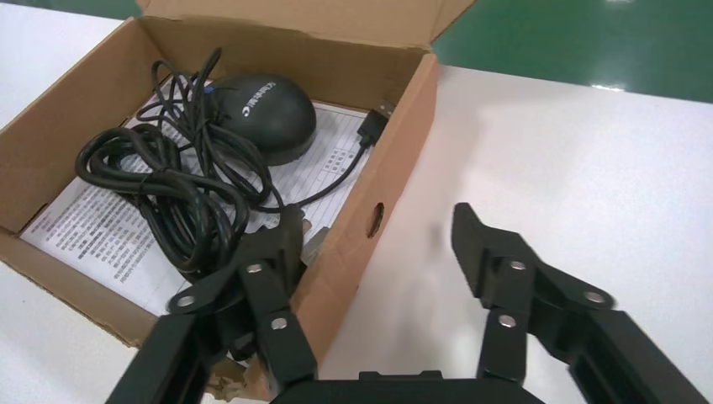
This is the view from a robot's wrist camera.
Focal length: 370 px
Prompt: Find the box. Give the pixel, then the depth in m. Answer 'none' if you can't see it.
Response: column 382, row 180, 0.172m

